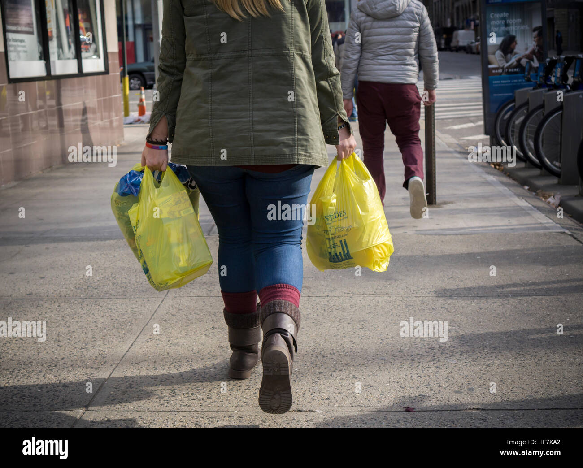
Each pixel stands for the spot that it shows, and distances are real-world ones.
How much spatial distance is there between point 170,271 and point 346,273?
217cm

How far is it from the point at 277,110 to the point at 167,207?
61 cm

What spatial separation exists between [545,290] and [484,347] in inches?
40.6

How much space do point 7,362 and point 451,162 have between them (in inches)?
272

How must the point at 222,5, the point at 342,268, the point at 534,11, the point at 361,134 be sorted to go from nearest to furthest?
1. the point at 222,5
2. the point at 342,268
3. the point at 361,134
4. the point at 534,11

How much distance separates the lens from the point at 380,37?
572cm

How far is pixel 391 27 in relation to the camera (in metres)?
5.71

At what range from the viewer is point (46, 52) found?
932 cm

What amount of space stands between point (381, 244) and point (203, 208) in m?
3.99

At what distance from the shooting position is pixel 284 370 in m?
2.42

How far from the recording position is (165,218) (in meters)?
2.80

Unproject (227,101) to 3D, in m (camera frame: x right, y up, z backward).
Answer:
(-0.23, 0.47, -2.57)

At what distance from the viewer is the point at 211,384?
3.09 metres

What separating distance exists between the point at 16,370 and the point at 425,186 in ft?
14.7

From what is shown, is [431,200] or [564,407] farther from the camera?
[431,200]

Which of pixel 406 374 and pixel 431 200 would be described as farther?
pixel 431 200

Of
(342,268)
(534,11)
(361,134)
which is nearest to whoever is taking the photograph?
(342,268)

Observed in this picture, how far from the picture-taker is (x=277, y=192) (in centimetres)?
262

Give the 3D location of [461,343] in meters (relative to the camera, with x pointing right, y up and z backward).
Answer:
(0.83, -0.53, -3.49)

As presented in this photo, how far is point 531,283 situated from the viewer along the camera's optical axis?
4379 millimetres

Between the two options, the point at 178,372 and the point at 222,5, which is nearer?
the point at 222,5

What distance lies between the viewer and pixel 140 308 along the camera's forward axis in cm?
411

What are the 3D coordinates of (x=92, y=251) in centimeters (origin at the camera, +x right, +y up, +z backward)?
(-149, -13, -539)
